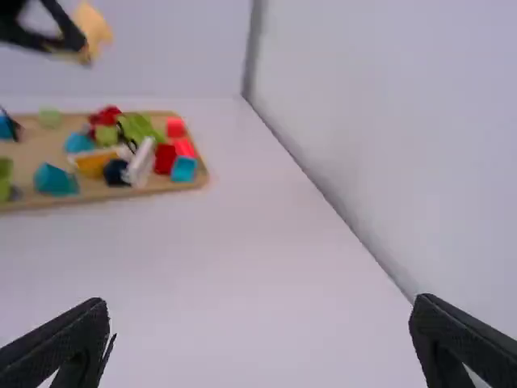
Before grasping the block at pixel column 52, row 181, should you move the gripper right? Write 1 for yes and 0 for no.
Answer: 0
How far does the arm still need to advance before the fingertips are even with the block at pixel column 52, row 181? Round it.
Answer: 33 cm in the pointing direction.
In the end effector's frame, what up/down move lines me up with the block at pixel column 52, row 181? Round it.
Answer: Move 10 cm down.
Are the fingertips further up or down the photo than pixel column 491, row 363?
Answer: In the photo, the fingertips appear further up.
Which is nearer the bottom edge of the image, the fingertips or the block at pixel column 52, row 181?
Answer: The fingertips are closer to the bottom edge than the block at pixel column 52, row 181.
